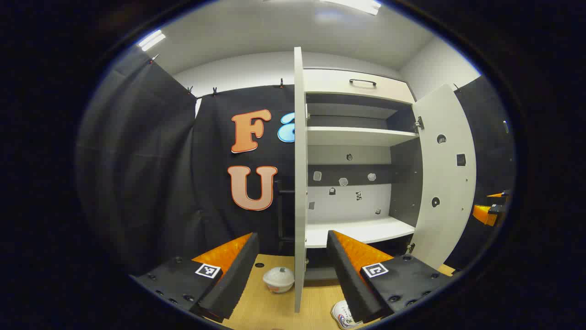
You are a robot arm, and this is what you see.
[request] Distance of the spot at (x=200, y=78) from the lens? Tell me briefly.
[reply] About 0.98 m.
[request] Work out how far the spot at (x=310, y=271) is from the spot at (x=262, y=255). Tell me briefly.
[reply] Roughly 0.40 m.
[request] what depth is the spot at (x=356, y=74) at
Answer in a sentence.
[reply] It's about 0.47 m away.
